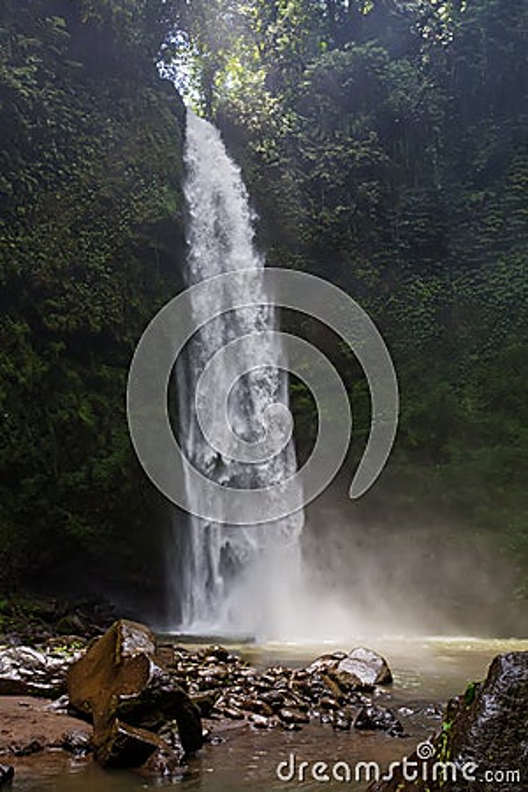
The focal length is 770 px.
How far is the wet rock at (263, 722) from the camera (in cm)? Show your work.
Endpoints: (249, 719), (273, 725)
Physical size: about 18.1 cm
Size in the image = sqrt((273 - 249)^2 + (725 - 719)^2) = 25 px
Depth = focal length * physical size / size in the image = 770 * 18.1 / 25 = 557.5 cm
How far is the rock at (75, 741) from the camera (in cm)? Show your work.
Endpoints: (60, 743), (90, 743)
Physical size: about 19.2 cm
Size in the image = 90 - 60 = 30 px
Depth = focal length * physical size / size in the image = 770 * 19.2 / 30 = 492.8 cm
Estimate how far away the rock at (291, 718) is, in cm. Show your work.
Endpoints: (278, 715), (308, 722)
Physical size: about 22.9 cm
Size in the image = sqrt((308 - 278)^2 + (722 - 715)^2) = 31 px
Depth = focal length * physical size / size in the image = 770 * 22.9 / 31 = 568.8 cm
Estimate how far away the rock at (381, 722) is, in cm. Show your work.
Endpoints: (354, 719), (403, 728)
Physical size: about 35.6 cm
Size in the image = sqrt((403 - 354)^2 + (728 - 719)^2) = 50 px
Depth = focal length * physical size / size in the image = 770 * 35.6 / 50 = 548.2 cm
